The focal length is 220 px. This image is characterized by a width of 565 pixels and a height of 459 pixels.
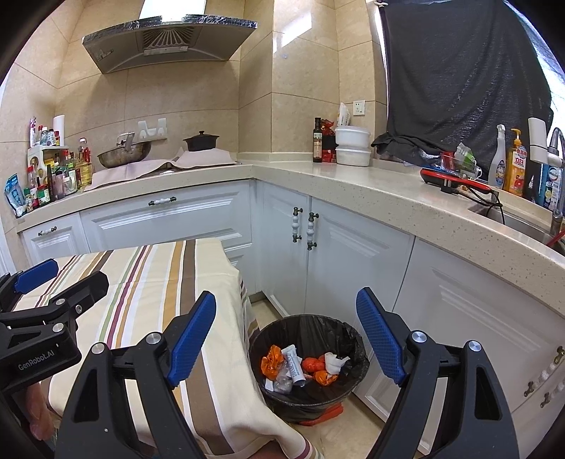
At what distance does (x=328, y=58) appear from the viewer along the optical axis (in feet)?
3.036

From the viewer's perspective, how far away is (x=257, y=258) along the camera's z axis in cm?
109.6

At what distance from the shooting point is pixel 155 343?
0.067 meters

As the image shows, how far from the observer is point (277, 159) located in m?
1.020

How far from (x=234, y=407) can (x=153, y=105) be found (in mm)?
1485

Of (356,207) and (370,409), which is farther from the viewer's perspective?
(370,409)

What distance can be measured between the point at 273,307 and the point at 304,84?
1.230m

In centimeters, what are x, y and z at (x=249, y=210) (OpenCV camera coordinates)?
(-16.7, -12.4, 97.9)

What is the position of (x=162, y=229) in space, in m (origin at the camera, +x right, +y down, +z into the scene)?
(-0.507, -0.035, 0.792)

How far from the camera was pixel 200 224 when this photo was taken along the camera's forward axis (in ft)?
2.878

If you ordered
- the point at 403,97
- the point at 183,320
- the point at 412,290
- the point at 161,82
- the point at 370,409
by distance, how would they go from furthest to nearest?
the point at 161,82
the point at 403,97
the point at 370,409
the point at 412,290
the point at 183,320

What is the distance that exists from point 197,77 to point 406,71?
1239 millimetres

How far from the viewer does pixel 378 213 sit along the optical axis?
15.62 inches

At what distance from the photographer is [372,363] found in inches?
20.17

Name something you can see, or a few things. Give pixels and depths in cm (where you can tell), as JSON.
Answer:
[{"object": "black pot", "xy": [201, 141], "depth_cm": 97.1}, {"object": "white tube", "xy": [295, 363], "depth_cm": 45.5}, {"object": "sink", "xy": [520, 222]}, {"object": "round trash bin", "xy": [307, 319], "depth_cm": 55.0}, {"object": "L-shaped beige counter", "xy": [353, 184], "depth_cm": 44.0}, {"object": "striped table", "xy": [152, 282], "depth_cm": 39.2}]

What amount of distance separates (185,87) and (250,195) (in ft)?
2.980

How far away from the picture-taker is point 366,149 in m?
0.919

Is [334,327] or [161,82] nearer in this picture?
[334,327]
